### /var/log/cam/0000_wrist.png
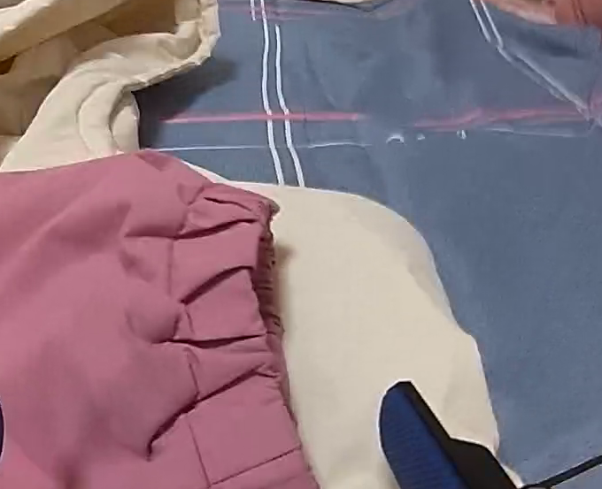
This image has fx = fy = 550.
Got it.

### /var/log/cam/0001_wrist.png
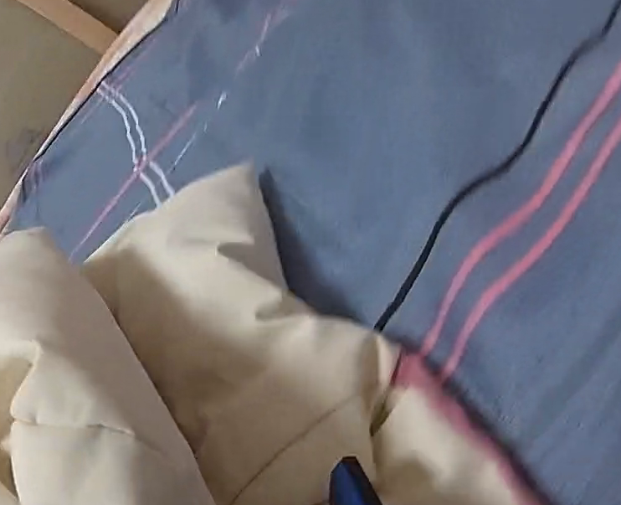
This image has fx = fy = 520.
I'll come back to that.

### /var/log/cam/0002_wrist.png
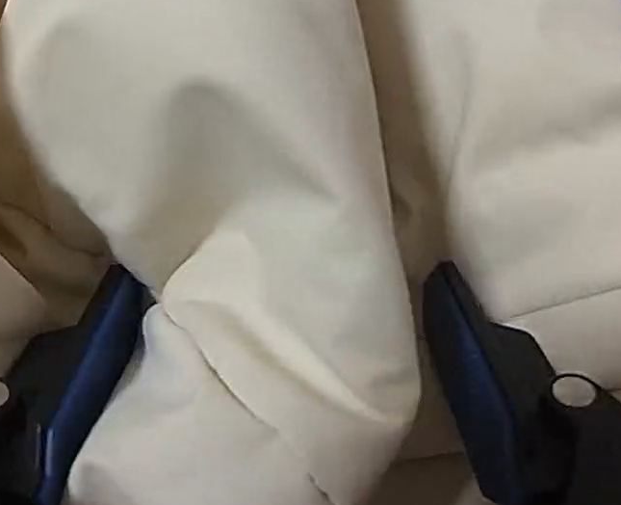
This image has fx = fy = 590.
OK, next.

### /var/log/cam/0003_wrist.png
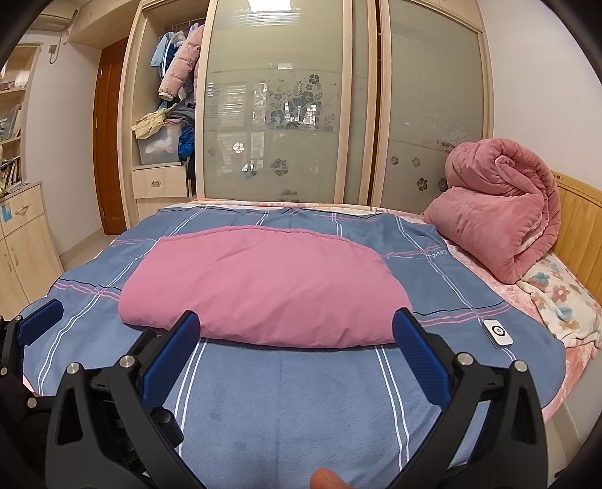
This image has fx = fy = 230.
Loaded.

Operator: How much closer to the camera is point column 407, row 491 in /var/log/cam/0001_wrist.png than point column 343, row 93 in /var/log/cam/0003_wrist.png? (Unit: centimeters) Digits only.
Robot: 89.8
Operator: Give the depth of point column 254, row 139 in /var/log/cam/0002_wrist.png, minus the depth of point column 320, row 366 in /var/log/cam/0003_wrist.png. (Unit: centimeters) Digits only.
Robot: -25.8
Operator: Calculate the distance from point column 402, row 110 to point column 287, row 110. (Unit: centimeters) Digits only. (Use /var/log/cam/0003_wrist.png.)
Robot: 64.8
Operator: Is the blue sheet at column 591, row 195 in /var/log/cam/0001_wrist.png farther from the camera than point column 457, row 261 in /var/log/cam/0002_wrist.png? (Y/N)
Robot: Y
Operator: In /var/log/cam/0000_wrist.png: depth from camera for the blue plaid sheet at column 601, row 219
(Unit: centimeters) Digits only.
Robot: 34.2
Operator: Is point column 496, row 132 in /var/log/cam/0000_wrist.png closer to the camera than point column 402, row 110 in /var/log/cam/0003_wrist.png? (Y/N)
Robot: Y
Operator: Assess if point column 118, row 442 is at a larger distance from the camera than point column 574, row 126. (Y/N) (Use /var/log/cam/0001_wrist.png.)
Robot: N
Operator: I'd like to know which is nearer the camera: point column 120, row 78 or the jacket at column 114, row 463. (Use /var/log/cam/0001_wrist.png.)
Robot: jacket at column 114, row 463
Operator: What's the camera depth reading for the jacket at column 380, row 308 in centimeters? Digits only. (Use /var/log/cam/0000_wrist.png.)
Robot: 21.9
